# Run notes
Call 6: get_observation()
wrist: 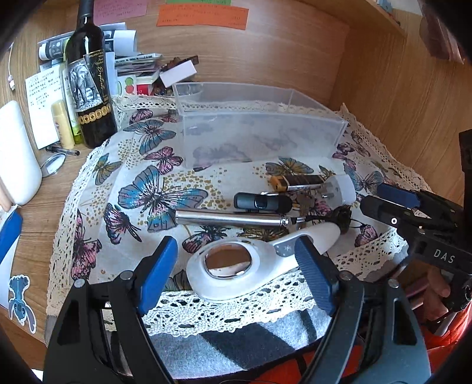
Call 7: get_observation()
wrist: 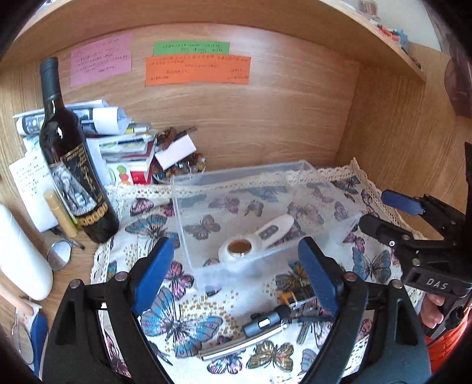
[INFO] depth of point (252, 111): 370 millimeters
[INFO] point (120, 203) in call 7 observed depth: 280 millimeters
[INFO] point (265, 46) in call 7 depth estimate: 279 millimeters
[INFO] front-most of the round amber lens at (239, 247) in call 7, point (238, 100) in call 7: the round amber lens at (239, 247) in call 7
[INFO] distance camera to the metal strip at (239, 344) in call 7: 143 millimeters
